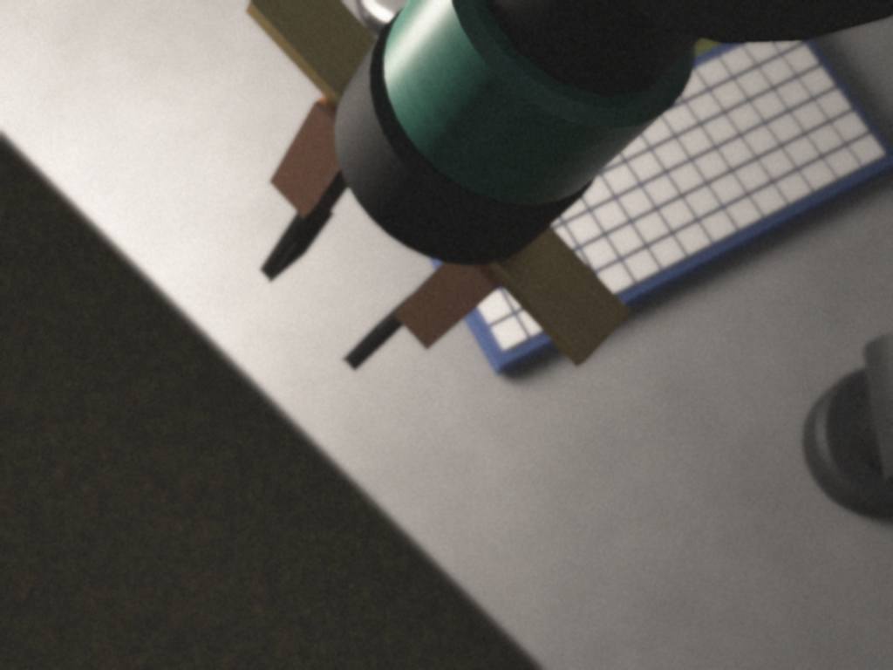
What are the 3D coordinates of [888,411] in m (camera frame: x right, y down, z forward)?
(0.229, 0.040, 0.599)

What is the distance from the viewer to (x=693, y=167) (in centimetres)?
74.3

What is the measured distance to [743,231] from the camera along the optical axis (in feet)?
2.401

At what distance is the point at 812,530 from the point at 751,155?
240 millimetres

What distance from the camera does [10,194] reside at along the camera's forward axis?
1738mm

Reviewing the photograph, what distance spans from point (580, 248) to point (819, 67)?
0.683 ft

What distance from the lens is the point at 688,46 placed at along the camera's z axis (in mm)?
237

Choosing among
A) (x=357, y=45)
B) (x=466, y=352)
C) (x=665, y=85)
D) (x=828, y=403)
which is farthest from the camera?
(x=466, y=352)

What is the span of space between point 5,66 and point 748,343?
1.723ft

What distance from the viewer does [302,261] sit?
73.9 cm

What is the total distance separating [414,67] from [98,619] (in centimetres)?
142.7

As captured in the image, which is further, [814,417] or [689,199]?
[689,199]

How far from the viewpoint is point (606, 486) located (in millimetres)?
695

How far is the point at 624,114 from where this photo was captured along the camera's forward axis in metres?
0.248

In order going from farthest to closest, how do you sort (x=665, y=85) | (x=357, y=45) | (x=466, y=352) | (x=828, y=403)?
1. (x=466, y=352)
2. (x=828, y=403)
3. (x=357, y=45)
4. (x=665, y=85)

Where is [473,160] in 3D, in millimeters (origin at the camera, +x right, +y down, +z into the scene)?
(6, -40, 265)

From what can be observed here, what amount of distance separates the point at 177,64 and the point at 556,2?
1.989 ft

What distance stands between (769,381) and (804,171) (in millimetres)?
140

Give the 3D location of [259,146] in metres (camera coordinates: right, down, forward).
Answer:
(-0.124, -0.124, 0.765)

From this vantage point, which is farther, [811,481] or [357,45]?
[811,481]

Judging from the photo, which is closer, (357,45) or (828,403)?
(357,45)

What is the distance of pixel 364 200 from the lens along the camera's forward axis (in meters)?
0.299

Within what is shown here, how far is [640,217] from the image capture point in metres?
0.734
